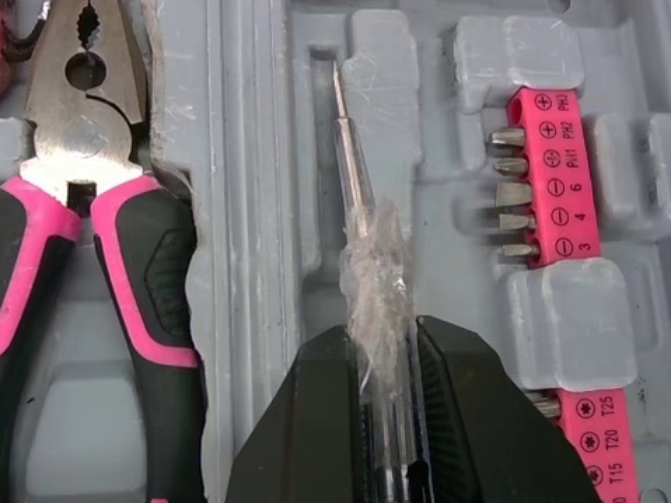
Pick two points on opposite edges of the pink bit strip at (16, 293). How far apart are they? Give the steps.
Actual size ≈ 3.6 cm
Endpoints: (1, 354), (44, 192)
Apparent size = √((44 - 1)² + (354 - 192)²) = 168 px
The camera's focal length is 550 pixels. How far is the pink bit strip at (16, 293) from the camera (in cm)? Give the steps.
Depth = focal length · actual size / apparent size = 550 · 3.6 / 168 = 11.8 cm
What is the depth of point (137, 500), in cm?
12.3
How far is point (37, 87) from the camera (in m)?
0.127
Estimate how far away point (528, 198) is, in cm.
13.8
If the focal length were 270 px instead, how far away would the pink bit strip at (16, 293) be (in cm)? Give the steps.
Depth = focal length · actual size / apparent size = 270 · 3.6 / 168 = 5.8 cm
